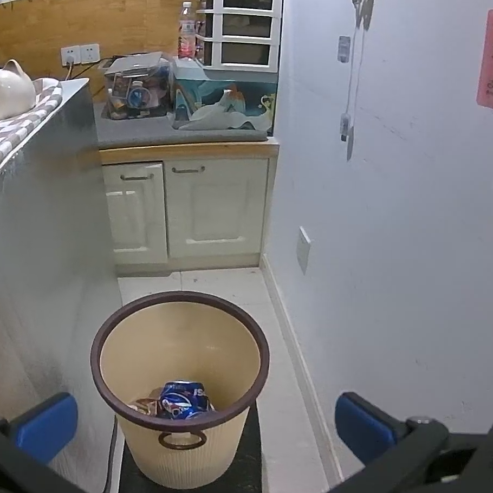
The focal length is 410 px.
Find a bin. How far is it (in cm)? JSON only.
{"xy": [182, 353], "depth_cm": 70.5}
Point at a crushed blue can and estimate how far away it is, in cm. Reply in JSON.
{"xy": [182, 399], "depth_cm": 69.5}
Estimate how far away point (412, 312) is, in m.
0.575
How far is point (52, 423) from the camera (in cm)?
11.0
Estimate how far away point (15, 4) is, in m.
1.253
